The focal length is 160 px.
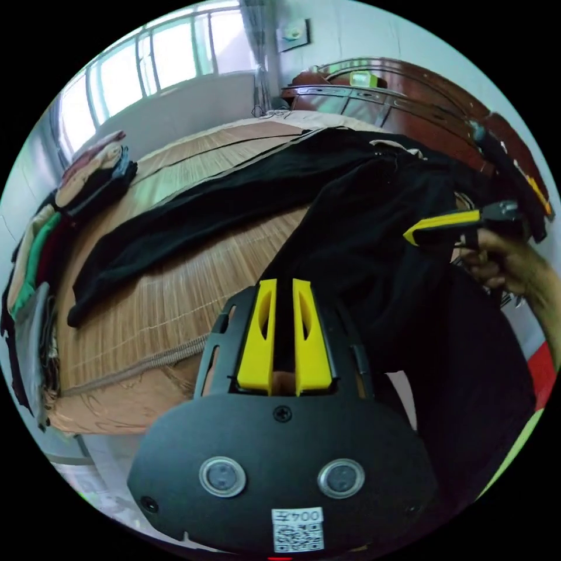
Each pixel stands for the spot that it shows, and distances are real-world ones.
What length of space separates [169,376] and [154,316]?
0.235 feet

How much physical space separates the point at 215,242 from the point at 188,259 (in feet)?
0.146

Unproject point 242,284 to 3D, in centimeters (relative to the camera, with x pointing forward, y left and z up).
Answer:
(18.0, 4.6, 0.1)

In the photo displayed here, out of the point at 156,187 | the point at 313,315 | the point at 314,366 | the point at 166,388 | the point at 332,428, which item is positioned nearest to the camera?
the point at 332,428

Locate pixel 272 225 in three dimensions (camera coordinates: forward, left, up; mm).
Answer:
(227, 16, 86)

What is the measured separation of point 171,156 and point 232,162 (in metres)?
0.571

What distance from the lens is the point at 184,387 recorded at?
13.8cm

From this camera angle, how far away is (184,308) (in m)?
0.165

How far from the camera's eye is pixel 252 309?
0.095 meters

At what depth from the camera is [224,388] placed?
57 millimetres

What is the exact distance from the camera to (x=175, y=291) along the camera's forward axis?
0.175 metres

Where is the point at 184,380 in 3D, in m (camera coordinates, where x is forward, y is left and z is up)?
(0.138, 0.104, -0.100)

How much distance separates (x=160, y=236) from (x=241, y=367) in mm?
258

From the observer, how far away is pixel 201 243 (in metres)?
0.212

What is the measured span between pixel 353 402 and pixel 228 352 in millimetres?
57

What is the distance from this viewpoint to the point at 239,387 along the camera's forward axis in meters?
0.061

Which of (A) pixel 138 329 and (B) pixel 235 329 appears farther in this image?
(A) pixel 138 329

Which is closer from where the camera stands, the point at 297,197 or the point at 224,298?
the point at 224,298

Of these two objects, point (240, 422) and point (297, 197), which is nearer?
point (240, 422)

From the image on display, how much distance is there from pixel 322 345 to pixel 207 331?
0.408 feet

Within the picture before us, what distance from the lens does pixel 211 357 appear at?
0.069 m

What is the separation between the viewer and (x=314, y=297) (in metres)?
0.103

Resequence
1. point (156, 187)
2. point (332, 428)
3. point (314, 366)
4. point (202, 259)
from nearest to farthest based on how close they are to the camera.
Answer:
point (332, 428) < point (314, 366) < point (202, 259) < point (156, 187)
